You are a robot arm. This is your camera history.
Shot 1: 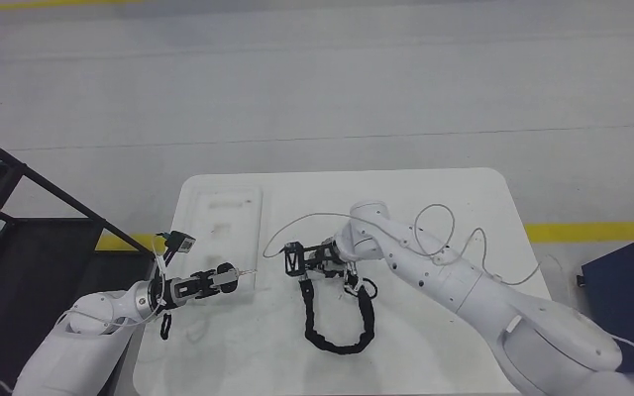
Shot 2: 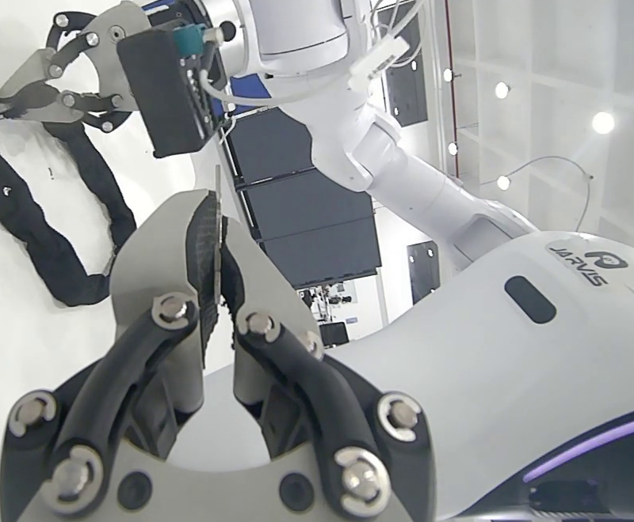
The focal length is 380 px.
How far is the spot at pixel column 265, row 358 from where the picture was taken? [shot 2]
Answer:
8.5 cm
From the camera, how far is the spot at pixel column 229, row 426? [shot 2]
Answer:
46.1 cm
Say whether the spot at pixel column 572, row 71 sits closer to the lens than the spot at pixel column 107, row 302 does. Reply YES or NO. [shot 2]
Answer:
NO
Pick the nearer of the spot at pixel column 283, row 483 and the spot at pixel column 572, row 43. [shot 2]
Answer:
the spot at pixel column 283, row 483
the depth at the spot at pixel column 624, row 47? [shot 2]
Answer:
358.8 cm
